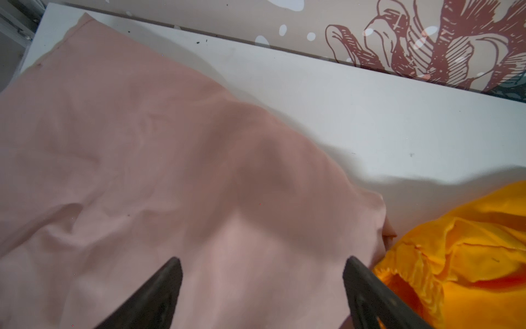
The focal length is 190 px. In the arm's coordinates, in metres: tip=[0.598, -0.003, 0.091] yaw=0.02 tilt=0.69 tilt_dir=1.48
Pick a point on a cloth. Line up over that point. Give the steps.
Cloth: at (453, 267)
Spot straight below the gripper: (256, 252)
Offset right in the picture ≈ 0.156 m
Offset up in the picture ≈ -0.017 m
Picture right, in the arm's axes = (cos(yaw), sin(yaw)) = (cos(0.02), sin(0.02)) = (1.000, 0.020)
Picture up, in the arm's axes = (-sin(yaw), cos(yaw)) = (-0.020, 1.000)
Move = offset right · picture right + offset up · picture up = 0.156 · (1.000, 0.020) + (-0.017) · (-0.020, 1.000) = (0.156, -0.014) m
Target = tip + move = (0.598, -0.003) + (0.156, -0.014) = (0.754, -0.017) m
Distance to move = √(0.156² + (-0.014)²) = 0.157 m
Lined up already (within 0.02 m)? 0.157 ≥ 0.02, so no
